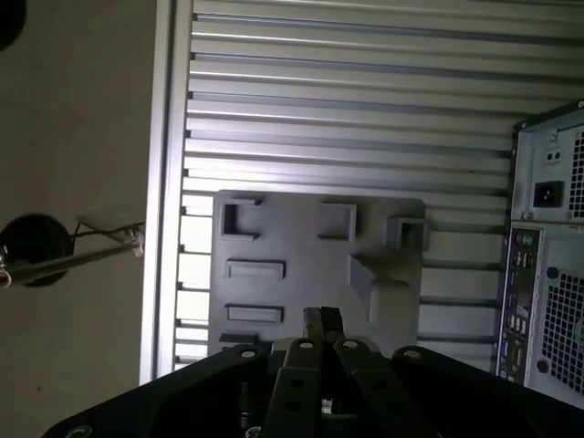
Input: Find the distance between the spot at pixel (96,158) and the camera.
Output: Approx. 113.0 centimetres
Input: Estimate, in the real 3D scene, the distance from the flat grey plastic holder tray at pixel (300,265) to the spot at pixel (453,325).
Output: Approx. 17.5 centimetres
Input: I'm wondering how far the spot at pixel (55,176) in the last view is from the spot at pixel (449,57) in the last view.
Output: Approx. 119.8 centimetres
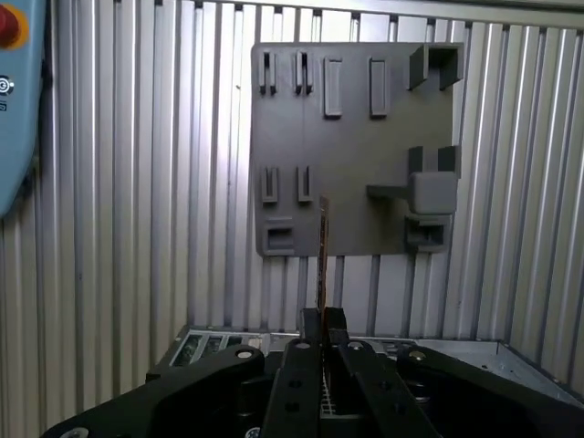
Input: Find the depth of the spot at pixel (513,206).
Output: Approx. 39.0 centimetres
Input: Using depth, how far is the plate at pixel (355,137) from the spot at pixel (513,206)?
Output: Approx. 19.1 centimetres
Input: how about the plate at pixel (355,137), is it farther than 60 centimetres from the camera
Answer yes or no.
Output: No
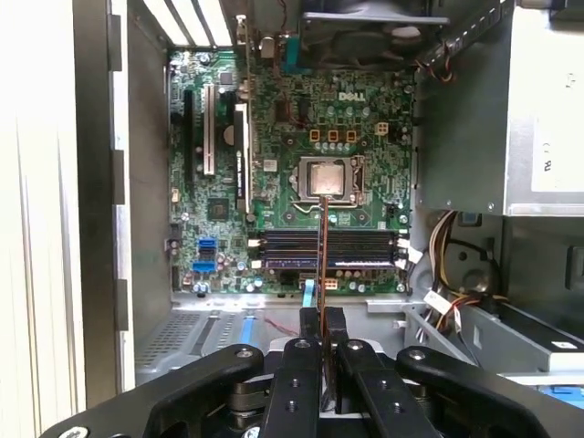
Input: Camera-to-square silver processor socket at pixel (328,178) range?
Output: Approx. 36.4 centimetres
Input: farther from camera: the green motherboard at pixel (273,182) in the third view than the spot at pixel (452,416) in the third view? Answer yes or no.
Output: Yes
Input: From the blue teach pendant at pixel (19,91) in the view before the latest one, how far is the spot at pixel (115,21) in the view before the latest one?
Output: Approx. 11.4 centimetres
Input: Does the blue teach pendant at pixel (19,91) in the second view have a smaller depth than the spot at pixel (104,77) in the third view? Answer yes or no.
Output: No
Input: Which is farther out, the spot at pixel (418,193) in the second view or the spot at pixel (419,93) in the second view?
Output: The spot at pixel (419,93) in the second view
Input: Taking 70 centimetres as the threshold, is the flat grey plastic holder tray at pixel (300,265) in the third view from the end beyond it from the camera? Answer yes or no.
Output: No
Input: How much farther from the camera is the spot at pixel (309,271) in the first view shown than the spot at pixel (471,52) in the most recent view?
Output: 9.7 centimetres
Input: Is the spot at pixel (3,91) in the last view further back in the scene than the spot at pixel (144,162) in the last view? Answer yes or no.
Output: Yes
